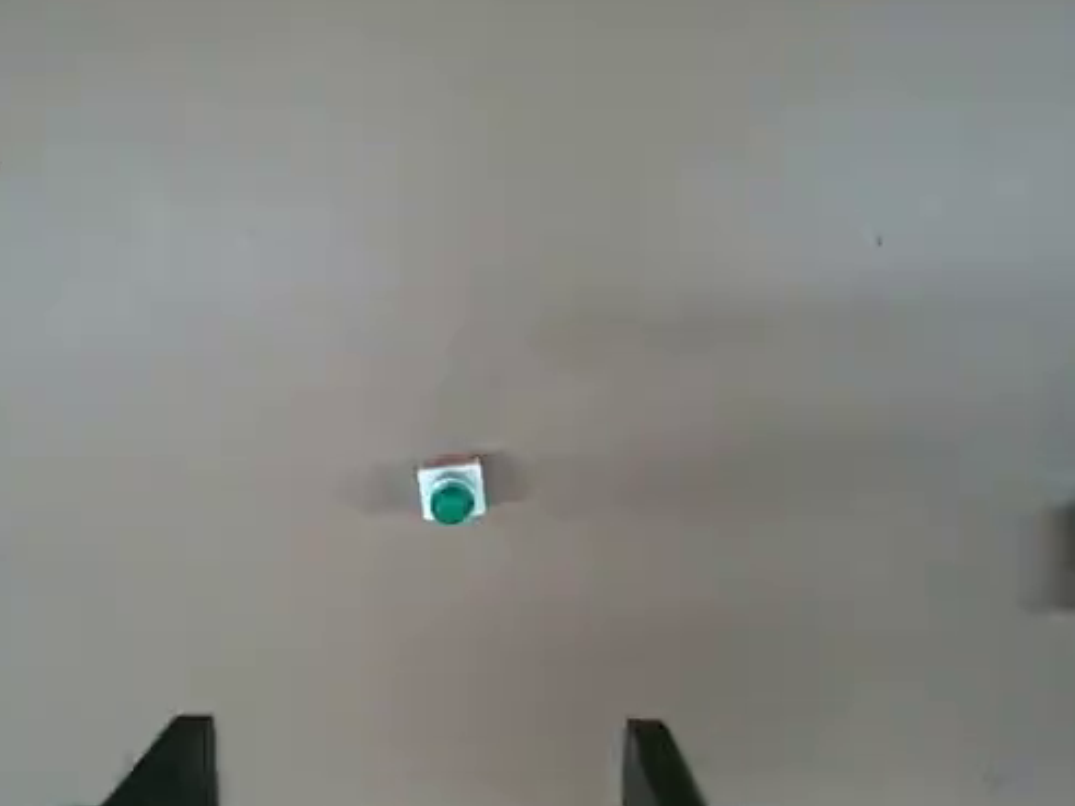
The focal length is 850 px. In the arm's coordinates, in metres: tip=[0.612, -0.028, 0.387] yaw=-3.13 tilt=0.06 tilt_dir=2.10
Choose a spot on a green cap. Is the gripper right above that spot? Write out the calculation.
Green cap: pixel (449, 499)
Going straight down, the gripper lands at: (447, 439)
Error right in the image ≈ 0.001 m
Error up in the image ≈ -0.023 m
Image right, in the arm's axes = (cos(yaw), sin(yaw)) = (cos(-3.13), sin(-3.13)) = (-1.000, -0.012)
Image up, in the arm's axes = (-sin(yaw), cos(yaw)) = (0.012, -1.000)
Move = error right × image right + error up × image up = 0.001 × (-1.000, -0.012) + (-0.023) × (0.012, -1.000) = (-0.001, 0.023) m
Goal = tip + move = (0.612, -0.028) + (-0.001, 0.023) = (0.611, -0.005) m
Distance to move = √((-0.001)² + 0.023²) = 0.023 m
Lined up (within 0.02 m)? 0.023 ≥ 0.02, so no
